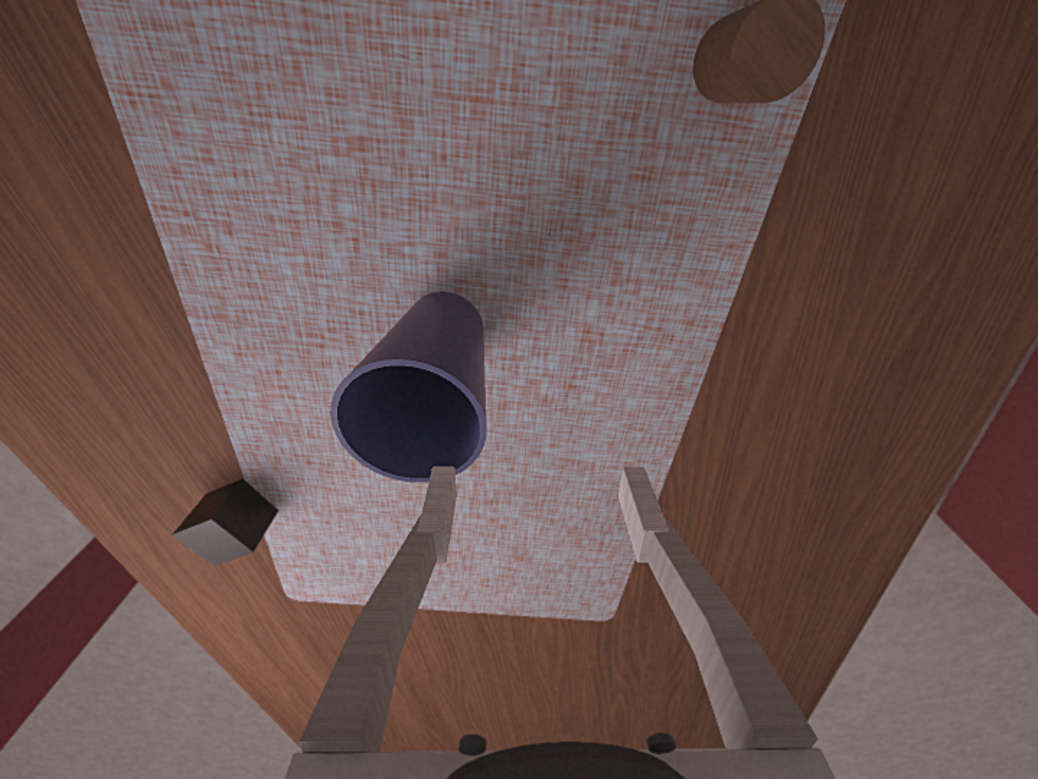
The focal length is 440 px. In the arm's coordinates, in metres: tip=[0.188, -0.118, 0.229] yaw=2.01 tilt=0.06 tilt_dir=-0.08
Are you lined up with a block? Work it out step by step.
Block: at (227, 522)
Where the gripper would land: (534, 325)
Gap right in the image: about -0.237 m
Gap up in the image: about -0.156 m
Image right, in the arm's axes = (cos(yaw), sin(yaw)) = (cos(2.01), sin(2.01)) = (-0.425, 0.905)
Image up, in the arm's axes = (-sin(yaw), cos(yaw)) = (-0.905, -0.425)
Move = gap right * image right + gap up * image up = -0.237 * (-0.425, 0.905) + (-0.156) * (-0.905, -0.425) = (0.242, -0.148) m
New position = tip + move = (0.188, -0.118) + (0.242, -0.148) = (0.430, -0.266) m
Distance to move = sqrt(0.242^2 + (-0.148)^2) = 0.284 m
Lined up (within 0.02 m)? 0.284 >= 0.02, so no
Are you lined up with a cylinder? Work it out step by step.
Cylinder: at (760, 51)
Where the gripper would land: (534, 325)
Gap right in the image: about 0.083 m
Gap up in the image: about 0.141 m
Image right, in the arm's axes = (cos(yaw), sin(yaw)) = (cos(2.01), sin(2.01)) = (-0.425, 0.905)
Image up, in the arm's axes = (-sin(yaw), cos(yaw)) = (-0.905, -0.425)
Move = gap right * image right + gap up * image up = 0.083 * (-0.425, 0.905) + 0.141 * (-0.905, -0.425) = (-0.163, 0.015) m
New position = tip + move = (0.188, -0.118) + (-0.163, 0.015) = (0.025, -0.103) m
Distance to move = sqrt((-0.163)^2 + 0.015^2) = 0.164 m
Lined up (within 0.02 m)? 0.164 >= 0.02, so no
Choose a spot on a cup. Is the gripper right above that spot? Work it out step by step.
Cup: at (418, 403)
Where the gripper would land: (534, 325)
Gap right in the image: about -0.068 m
Gap up in the image: about -0.028 m
Image right, in the arm's axes = (cos(yaw), sin(yaw)) = (cos(2.01), sin(2.01)) = (-0.425, 0.905)
Image up, in the arm's axes = (-sin(yaw), cos(yaw)) = (-0.905, -0.425)
Move = gap right * image right + gap up * image up = -0.068 * (-0.425, 0.905) + (-0.028) * (-0.905, -0.425) = (0.054, -0.050) m
New position = tip + move = (0.188, -0.118) + (0.054, -0.050) = (0.242, -0.168) m
Distance to move = sqrt(0.054^2 + (-0.050)^2) = 0.074 m
Lined up (within 0.02 m)? 0.074 >= 0.02, so no
